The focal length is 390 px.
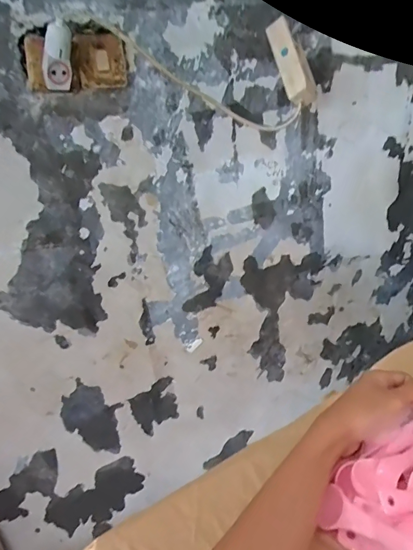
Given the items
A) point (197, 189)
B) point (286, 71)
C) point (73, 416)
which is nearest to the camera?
point (286, 71)

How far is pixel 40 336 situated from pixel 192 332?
1.095 ft

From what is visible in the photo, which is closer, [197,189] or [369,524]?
[369,524]

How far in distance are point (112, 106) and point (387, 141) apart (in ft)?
2.161

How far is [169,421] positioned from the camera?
99.7 centimetres

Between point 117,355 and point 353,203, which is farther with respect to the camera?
point 353,203

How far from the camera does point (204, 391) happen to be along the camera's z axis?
1010mm

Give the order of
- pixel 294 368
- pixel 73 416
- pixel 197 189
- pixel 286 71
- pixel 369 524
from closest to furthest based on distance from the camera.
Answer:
pixel 369 524
pixel 286 71
pixel 197 189
pixel 73 416
pixel 294 368

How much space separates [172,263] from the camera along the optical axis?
2.754 feet

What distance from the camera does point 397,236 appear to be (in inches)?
41.78

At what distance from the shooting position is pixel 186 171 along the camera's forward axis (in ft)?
2.559

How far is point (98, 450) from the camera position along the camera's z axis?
3.077ft

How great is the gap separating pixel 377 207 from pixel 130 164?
2.121ft

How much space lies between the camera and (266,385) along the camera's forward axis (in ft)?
3.544

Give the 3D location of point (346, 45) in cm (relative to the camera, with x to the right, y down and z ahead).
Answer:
(29.3, -48.1, 81.0)

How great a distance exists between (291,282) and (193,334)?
283mm

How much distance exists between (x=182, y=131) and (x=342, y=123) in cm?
38.1

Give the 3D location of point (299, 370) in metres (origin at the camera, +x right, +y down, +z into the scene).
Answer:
(0.266, 0.274, 1.108)

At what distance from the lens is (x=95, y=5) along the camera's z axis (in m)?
0.622

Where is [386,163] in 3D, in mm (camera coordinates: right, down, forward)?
(448, -277, 961)

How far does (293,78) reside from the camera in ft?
2.184

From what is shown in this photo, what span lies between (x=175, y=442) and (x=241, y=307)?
0.411 meters
